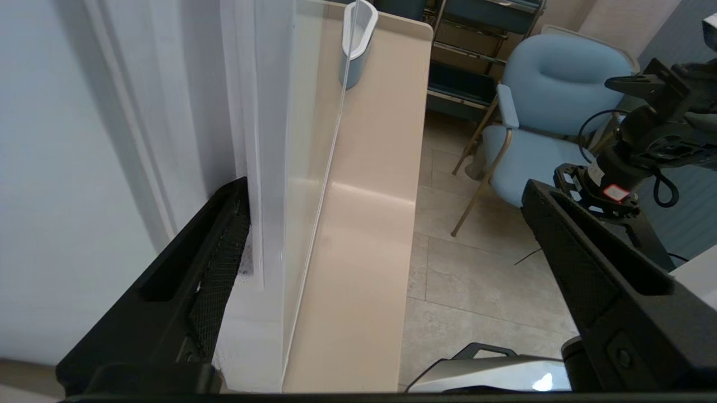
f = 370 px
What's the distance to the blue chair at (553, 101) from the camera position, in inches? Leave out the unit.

54.2

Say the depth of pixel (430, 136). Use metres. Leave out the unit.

2.089

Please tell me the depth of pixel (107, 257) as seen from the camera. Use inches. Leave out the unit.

5.4

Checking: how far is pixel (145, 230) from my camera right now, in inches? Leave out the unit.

4.8

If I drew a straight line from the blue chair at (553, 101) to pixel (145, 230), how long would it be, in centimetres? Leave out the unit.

154.6

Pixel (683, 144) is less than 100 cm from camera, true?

yes

